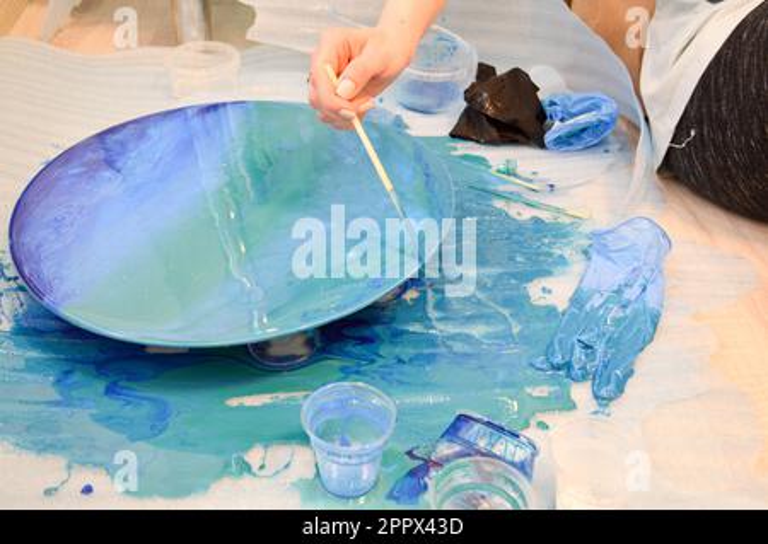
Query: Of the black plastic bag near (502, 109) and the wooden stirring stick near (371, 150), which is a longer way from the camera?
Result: black plastic bag
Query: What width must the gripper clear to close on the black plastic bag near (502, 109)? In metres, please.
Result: 0.097
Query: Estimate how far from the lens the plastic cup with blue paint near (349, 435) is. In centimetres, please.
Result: 110.7
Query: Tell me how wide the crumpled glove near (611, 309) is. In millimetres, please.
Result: 88
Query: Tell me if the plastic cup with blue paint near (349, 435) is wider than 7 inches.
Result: no
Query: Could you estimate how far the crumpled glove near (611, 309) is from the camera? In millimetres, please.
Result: 1246
